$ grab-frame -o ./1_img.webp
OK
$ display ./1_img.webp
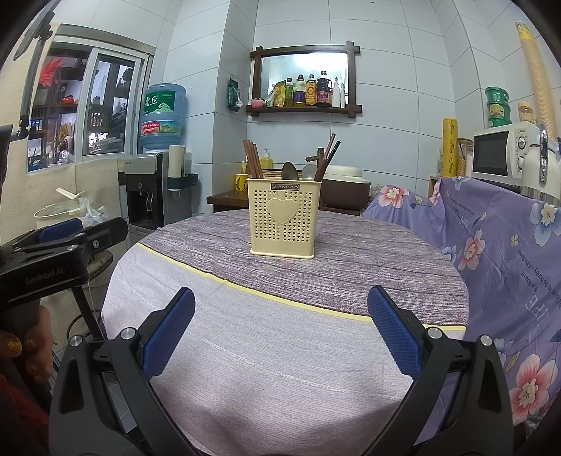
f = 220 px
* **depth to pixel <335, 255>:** 17.7 in
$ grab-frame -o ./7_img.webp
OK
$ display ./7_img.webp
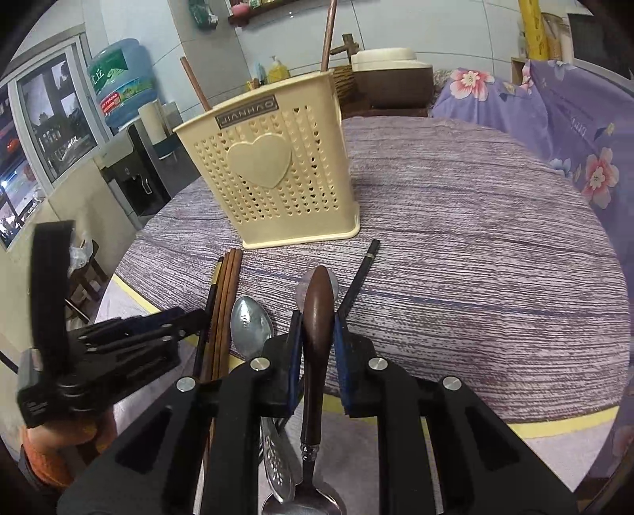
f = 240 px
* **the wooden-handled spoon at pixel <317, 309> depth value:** 4.3 in
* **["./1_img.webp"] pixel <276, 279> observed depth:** 13.8 in
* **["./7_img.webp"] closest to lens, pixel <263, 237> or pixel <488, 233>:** Pixel <488, 233>
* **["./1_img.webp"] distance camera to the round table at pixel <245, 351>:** 7.9 in
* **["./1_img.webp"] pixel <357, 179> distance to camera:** 33.8 in
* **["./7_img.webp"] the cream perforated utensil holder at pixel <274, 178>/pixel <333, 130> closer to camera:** Pixel <333, 130>
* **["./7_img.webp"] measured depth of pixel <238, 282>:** 9.3 in
